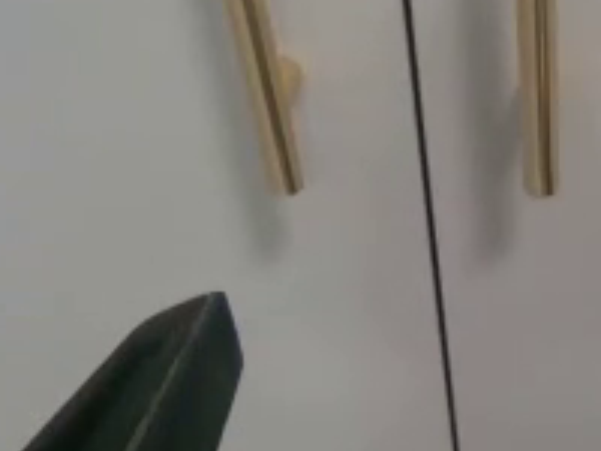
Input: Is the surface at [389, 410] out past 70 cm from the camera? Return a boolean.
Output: False
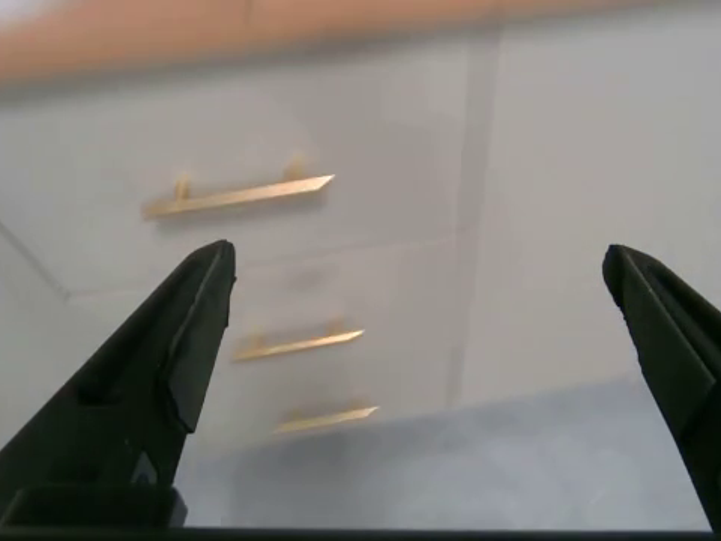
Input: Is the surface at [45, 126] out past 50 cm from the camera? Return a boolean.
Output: False
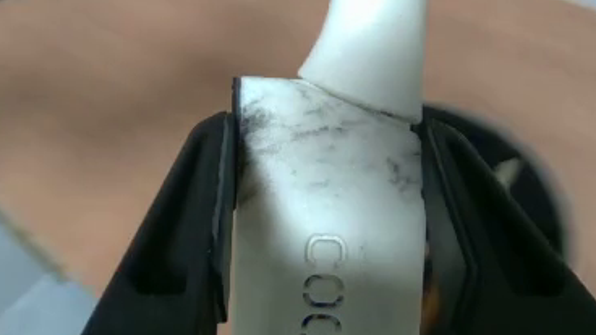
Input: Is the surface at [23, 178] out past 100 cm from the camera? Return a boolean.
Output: False
